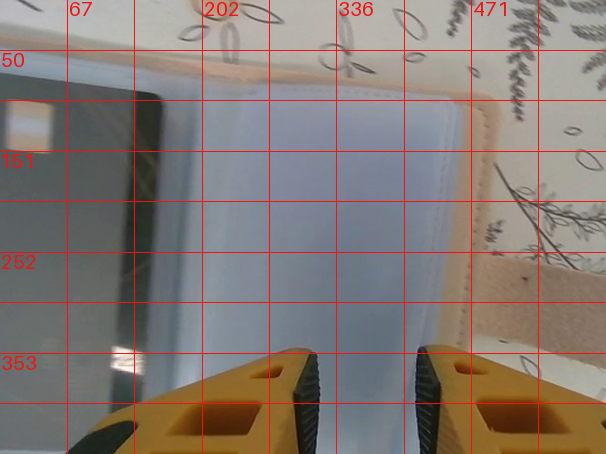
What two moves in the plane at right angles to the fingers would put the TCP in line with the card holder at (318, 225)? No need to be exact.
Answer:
12 mm to the left; 18 mm up
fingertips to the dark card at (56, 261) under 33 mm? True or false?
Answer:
false
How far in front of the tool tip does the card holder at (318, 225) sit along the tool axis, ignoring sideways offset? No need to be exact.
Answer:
roughly 28 mm
